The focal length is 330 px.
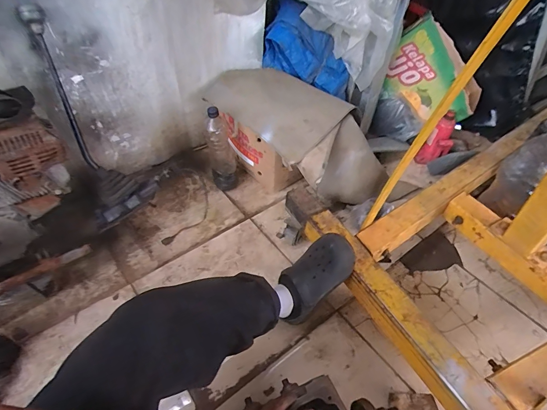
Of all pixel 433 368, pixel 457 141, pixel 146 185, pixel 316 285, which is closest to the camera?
pixel 433 368

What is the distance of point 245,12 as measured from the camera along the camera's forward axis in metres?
1.046

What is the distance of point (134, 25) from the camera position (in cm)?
89.3

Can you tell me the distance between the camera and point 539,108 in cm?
139.9

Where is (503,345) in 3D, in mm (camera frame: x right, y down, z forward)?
(580, 355, 837)

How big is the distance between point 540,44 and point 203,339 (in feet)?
4.809

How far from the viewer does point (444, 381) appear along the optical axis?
63.2 centimetres

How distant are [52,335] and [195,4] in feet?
3.163

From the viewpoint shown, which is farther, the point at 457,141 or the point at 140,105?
the point at 457,141

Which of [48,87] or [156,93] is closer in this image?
[48,87]

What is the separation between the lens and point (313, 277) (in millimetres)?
772

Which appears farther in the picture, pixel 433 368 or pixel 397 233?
pixel 397 233

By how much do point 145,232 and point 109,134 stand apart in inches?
13.18

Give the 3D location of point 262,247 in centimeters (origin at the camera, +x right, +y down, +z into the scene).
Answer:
(-3.5, 13.2, 102.1)

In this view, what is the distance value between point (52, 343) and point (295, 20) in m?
1.171

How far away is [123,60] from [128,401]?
0.869 m

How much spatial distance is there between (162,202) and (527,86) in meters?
1.392

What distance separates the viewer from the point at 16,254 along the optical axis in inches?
31.87

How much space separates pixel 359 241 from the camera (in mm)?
842

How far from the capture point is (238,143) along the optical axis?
1.119 meters

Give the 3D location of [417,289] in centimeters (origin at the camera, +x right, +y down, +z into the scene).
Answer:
(40.9, 23.9, 94.3)

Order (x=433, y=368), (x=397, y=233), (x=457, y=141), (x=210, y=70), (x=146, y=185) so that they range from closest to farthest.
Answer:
(x=433, y=368) → (x=397, y=233) → (x=146, y=185) → (x=210, y=70) → (x=457, y=141)

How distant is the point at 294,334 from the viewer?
84.3cm
